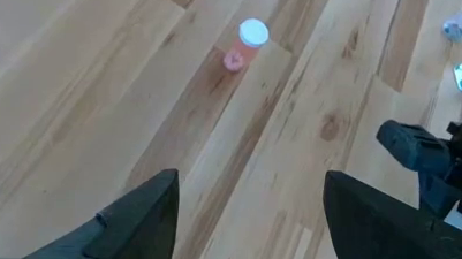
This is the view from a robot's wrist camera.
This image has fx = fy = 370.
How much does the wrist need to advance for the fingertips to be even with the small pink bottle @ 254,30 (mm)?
247 mm
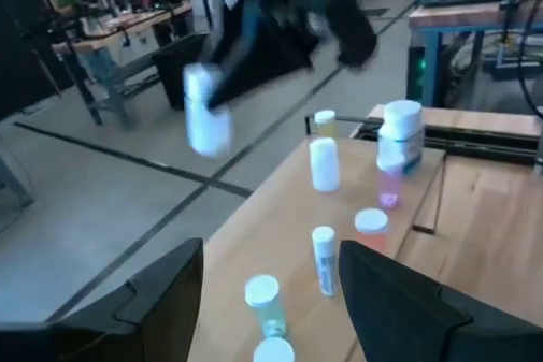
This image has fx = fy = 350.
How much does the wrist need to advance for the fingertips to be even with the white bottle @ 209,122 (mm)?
176 mm
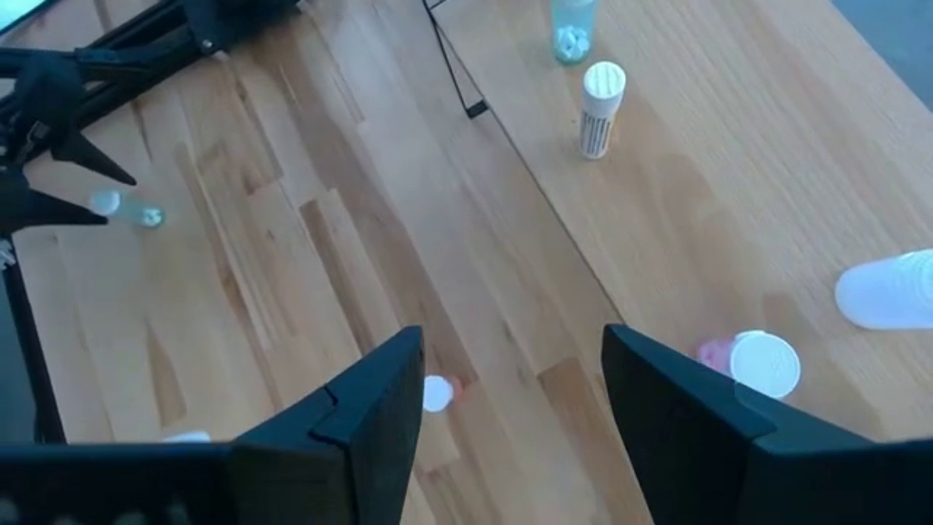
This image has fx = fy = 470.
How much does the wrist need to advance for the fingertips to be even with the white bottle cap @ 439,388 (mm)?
205 mm
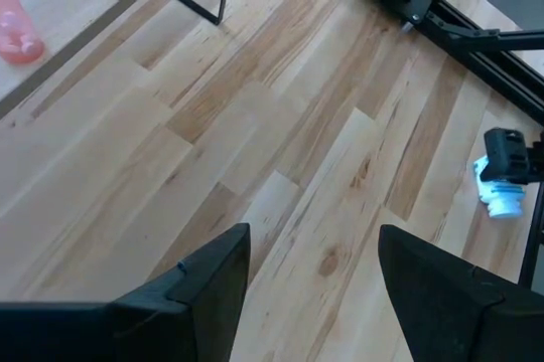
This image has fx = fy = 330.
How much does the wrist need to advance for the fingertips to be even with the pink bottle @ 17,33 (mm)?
110 mm
